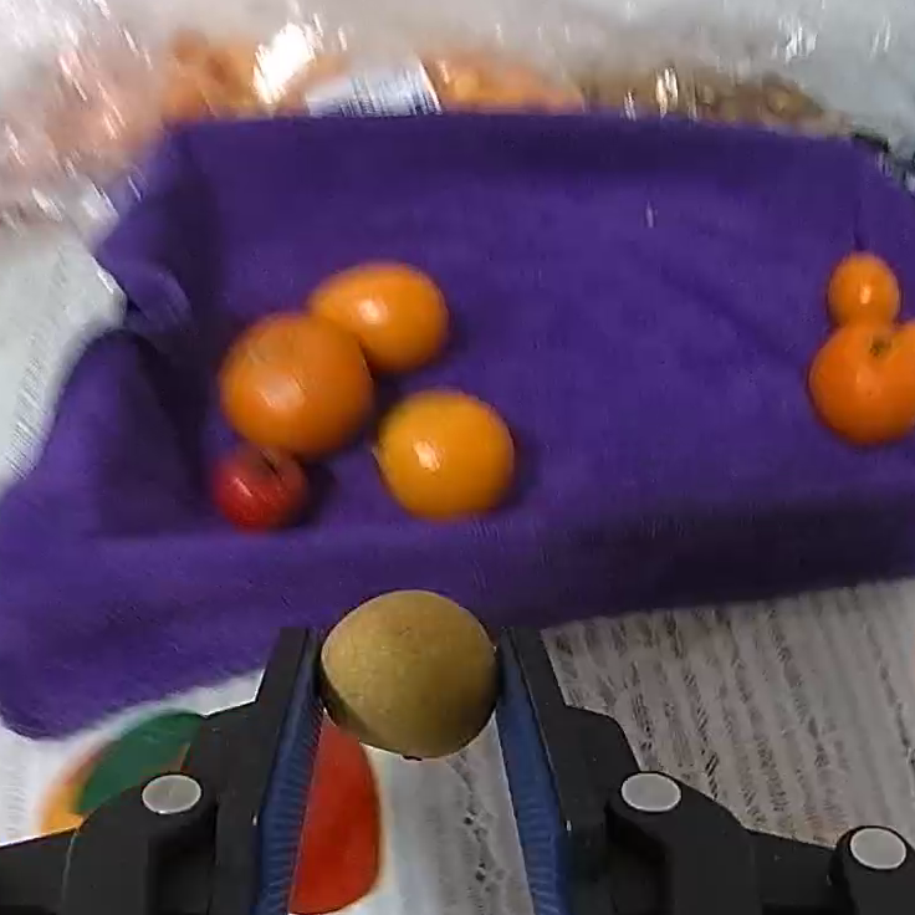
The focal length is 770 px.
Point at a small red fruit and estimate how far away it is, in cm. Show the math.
Position in the image: (256, 486)
Edge pixels: (213, 478), (305, 501)
Apparent size = √((305 - 213)² + (501 - 478)²) = 95 px
True size ≈ 2.4 cm
Depth = focal length × true size / apparent size = 770 × 2.4 / 95 = 19.5 cm
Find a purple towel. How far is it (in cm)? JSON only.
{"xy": [637, 279], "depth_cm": 27.6}
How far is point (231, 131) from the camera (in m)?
0.282
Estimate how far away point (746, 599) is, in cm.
19.6
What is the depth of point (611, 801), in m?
0.075
